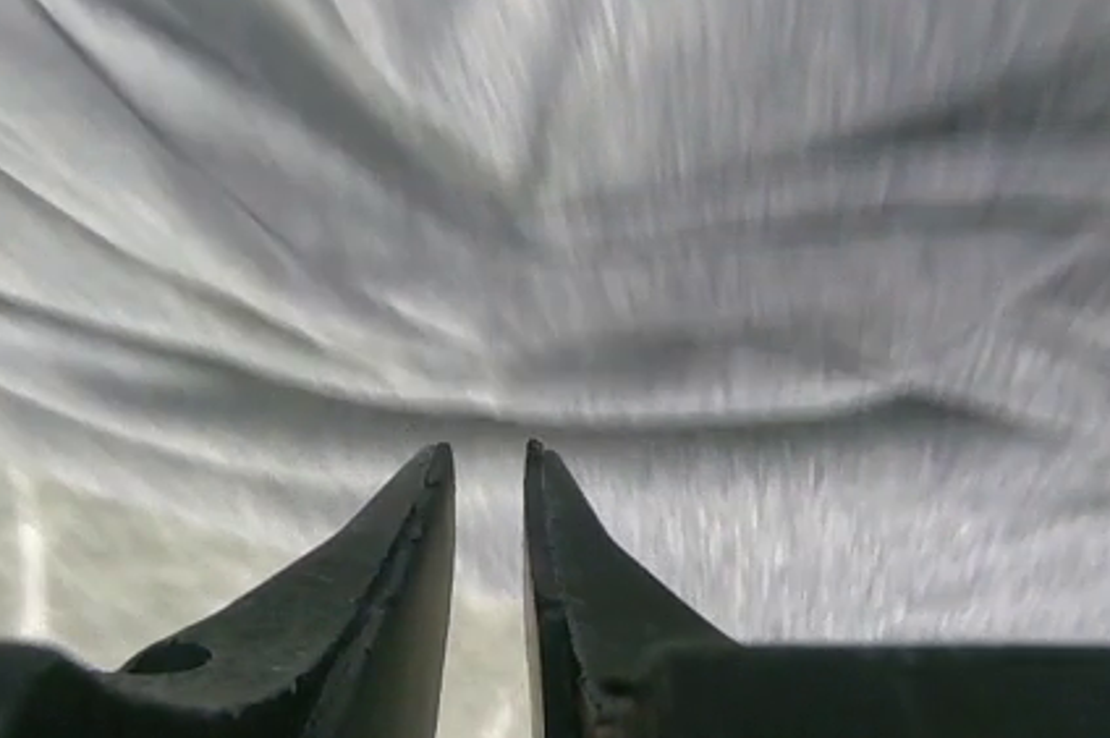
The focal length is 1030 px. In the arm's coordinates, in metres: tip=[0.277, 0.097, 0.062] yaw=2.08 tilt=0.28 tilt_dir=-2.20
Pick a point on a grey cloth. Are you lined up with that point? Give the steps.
Grey cloth: at (179, 132)
Spot straight below the gripper: (530, 281)
Error right in the image ≈ -0.061 m
Error up in the image ≈ 0.027 m
Image right, in the arm's axes = (cos(yaw), sin(yaw)) = (cos(2.08), sin(2.08)) = (-0.487, 0.873)
Image up, in the arm's axes = (-sin(yaw), cos(yaw)) = (-0.873, -0.487)
Move = error right × image right + error up × image up = -0.061 × (-0.487, 0.873) + 0.027 × (-0.873, -0.487) = (0.006, -0.066) m
Goal = tip + move = (0.277, 0.097) + (0.006, -0.066) = (0.283, 0.031) m
Distance to move = √(0.006² + (-0.066)²) = 0.066 m
Lined up (within 0.02 m)? 0.066 ≥ 0.02, so no
